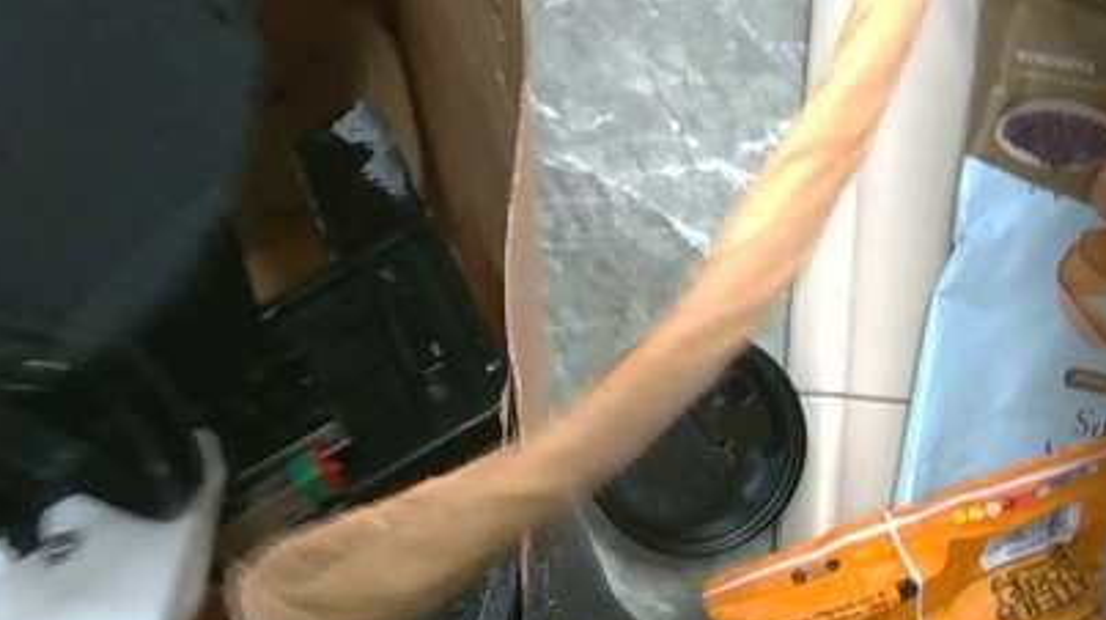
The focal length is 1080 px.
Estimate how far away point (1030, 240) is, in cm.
45.0
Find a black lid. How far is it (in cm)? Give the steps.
Location: (709, 486)
Endpoints: (646, 545), (796, 400)
Size in pixels = √((796 − 646)² + (545 − 400)²) = 209 px
Real size ≈ 8.5 cm
Distance from the camera = focal length × real size / size in pixels = 1080 × 8.5 / 209 = 43.9 cm
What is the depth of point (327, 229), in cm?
21.3
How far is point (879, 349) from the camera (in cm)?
46.0
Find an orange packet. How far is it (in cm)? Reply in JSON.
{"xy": [967, 599], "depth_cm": 43.2}
